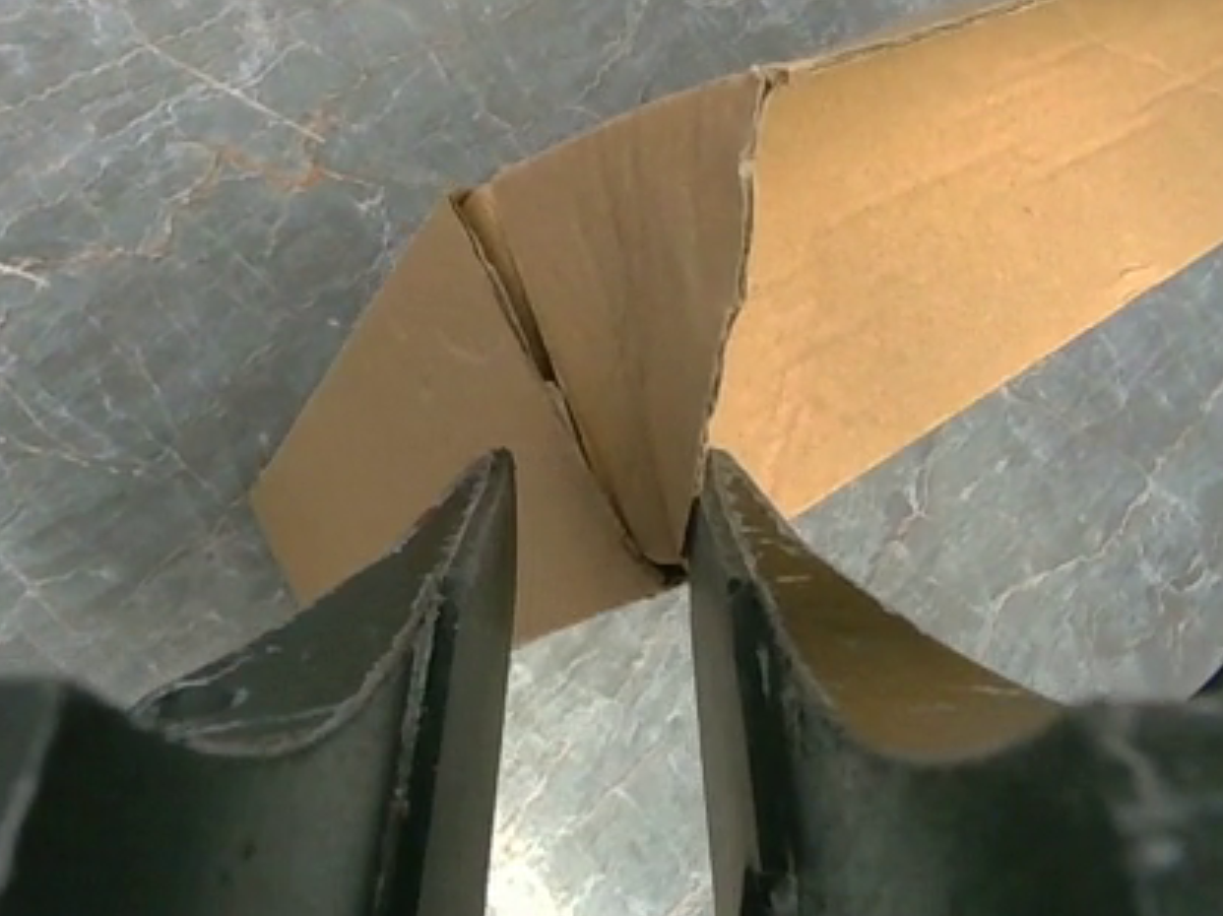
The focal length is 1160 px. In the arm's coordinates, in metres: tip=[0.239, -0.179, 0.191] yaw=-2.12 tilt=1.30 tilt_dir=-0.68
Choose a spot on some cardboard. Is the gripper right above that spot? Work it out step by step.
Cardboard: at (784, 267)
Going straight down, the gripper lands at: (600, 476)
Offset right in the picture ≈ 0.036 m
Offset up in the picture ≈ 0.041 m
Picture right, in the arm's axes = (cos(yaw), sin(yaw)) = (cos(-2.12), sin(-2.12)) = (-0.522, -0.853)
Picture up, in the arm's axes = (-sin(yaw), cos(yaw)) = (0.853, -0.522)
Move = offset right × picture right + offset up × picture up = 0.036 × (-0.522, -0.853) + 0.041 × (0.853, -0.522) = (0.016, -0.052) m
New position = tip + move = (0.239, -0.179) + (0.016, -0.052) = (0.255, -0.231) m
Distance to move = √(0.016² + (-0.052)²) = 0.054 m
Lined up (within 0.02 m)? 0.054 ≥ 0.02, so no
